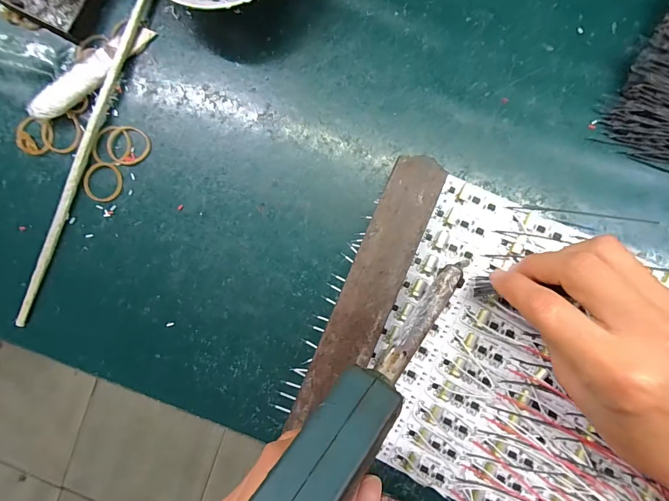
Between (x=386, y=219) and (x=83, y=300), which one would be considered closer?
(x=386, y=219)

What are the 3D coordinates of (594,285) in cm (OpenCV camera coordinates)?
(12.2, 1.6, 17.0)

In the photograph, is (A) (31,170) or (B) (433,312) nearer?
(B) (433,312)

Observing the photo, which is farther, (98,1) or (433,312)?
(98,1)

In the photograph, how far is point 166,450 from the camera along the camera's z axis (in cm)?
111.4

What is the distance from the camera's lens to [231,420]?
262 mm

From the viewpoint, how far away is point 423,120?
25.0 centimetres

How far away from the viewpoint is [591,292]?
6.75 inches

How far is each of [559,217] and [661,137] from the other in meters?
0.08

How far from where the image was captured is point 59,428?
104.4 centimetres

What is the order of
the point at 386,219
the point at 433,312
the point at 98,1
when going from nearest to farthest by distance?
the point at 433,312
the point at 386,219
the point at 98,1

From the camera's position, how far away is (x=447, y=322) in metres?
0.25

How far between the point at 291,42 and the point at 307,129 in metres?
0.06

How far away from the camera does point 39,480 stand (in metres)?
1.04

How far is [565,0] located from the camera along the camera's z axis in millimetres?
242

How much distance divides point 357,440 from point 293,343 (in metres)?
0.12

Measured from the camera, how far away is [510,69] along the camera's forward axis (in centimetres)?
24.6

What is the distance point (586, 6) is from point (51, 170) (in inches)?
15.70

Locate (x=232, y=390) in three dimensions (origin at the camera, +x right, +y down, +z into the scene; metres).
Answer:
(-0.074, 0.101, 0.261)

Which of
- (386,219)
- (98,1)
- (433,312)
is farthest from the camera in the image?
(98,1)

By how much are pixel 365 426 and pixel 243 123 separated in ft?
0.70

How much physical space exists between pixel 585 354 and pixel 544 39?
0.21m

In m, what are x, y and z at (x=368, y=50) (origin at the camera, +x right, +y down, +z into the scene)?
(0.024, -0.140, 0.254)
